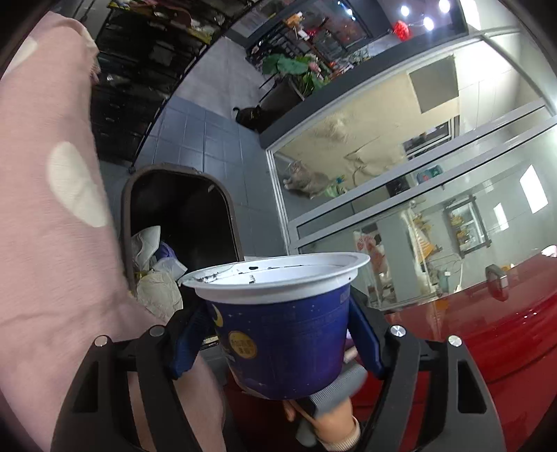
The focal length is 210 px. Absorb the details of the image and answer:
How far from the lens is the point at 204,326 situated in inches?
3.86

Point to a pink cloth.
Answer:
[45,208]

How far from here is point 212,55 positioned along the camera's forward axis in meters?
1.944

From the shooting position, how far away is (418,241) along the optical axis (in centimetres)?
89.9

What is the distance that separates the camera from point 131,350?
0.215ft

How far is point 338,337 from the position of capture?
8.9 cm

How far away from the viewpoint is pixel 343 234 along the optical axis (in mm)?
1175

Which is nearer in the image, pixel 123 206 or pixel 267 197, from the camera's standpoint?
pixel 123 206

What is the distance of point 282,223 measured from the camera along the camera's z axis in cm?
142.7

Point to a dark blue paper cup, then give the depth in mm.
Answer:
(285, 333), 77 mm

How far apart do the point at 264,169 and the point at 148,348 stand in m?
1.542

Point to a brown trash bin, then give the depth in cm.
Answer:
[231, 216], 39.9 cm

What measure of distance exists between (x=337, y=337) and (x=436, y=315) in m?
0.947

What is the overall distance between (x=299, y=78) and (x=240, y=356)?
2171 mm

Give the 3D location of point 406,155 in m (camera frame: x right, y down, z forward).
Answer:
(1.411, -0.873, 1.941)

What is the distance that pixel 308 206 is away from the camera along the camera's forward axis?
5.835ft

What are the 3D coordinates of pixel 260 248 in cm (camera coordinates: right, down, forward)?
(-10.2, 8.1, 121.2)

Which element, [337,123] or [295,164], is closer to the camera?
[337,123]

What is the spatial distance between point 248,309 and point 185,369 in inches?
1.54

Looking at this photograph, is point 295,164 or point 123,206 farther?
point 295,164
